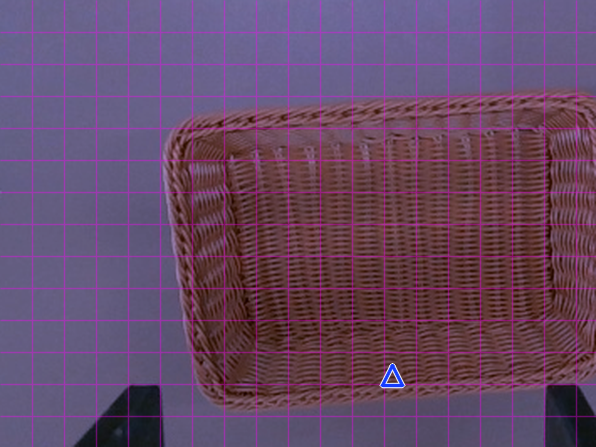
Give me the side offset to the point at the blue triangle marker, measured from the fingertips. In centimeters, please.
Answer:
0.6 centimetres to the right
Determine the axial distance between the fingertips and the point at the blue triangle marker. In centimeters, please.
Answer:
36.7 centimetres
